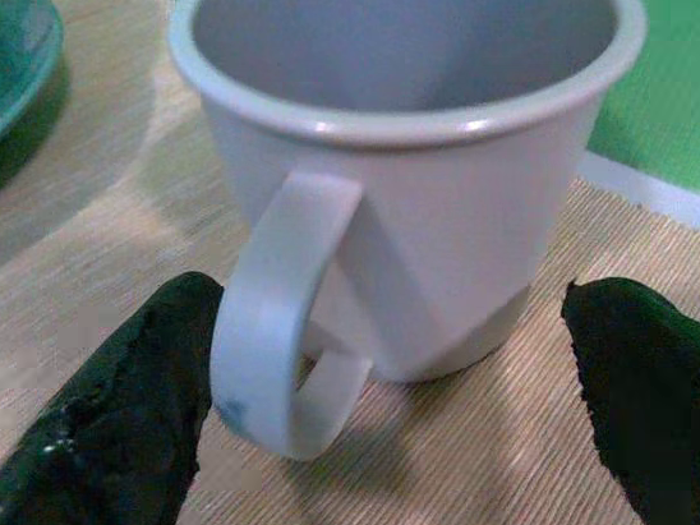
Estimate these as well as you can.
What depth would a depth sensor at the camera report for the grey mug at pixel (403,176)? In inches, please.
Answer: 2.9
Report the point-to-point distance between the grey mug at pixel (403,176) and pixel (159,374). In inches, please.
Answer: 1.7
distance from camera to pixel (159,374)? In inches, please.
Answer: 2.8
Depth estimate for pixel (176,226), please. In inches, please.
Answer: 6.5
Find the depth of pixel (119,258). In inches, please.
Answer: 6.2
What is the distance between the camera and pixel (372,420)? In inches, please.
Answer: 4.7
